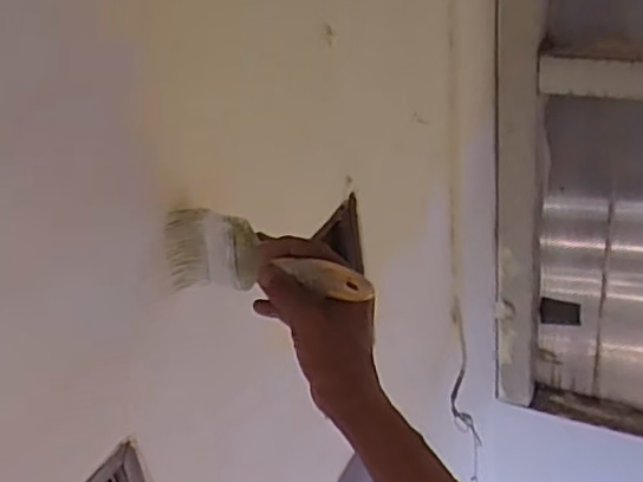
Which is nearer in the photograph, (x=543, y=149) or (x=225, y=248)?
(x=225, y=248)

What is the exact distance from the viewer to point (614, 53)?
1401 millimetres

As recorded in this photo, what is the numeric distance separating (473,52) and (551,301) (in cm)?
73.1

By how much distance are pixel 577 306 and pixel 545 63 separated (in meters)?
0.589

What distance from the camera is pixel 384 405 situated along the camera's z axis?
494 millimetres

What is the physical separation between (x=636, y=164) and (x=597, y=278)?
0.290 m

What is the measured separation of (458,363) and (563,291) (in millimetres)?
499

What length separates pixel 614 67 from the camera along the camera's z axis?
1416mm

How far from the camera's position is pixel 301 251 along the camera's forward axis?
548 millimetres

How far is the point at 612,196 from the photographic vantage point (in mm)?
1578

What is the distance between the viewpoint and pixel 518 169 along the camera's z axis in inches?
59.00

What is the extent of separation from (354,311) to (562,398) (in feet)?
4.982

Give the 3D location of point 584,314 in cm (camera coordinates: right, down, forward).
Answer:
(62.4, 17.5, 174.0)

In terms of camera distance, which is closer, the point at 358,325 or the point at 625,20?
the point at 358,325

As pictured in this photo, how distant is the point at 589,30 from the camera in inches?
57.18

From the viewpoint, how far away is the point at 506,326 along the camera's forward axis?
1742mm

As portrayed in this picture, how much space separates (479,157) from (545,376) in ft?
2.229

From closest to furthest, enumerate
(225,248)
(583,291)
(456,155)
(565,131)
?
1. (225,248)
2. (456,155)
3. (565,131)
4. (583,291)

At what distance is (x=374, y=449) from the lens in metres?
0.482

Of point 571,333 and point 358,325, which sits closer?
point 358,325

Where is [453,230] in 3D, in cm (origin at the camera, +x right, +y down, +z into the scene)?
(23.6, -1.8, 130.8)

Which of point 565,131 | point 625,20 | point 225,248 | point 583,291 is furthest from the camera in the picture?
point 583,291

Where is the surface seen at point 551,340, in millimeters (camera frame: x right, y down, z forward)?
(566, 246, 1805)
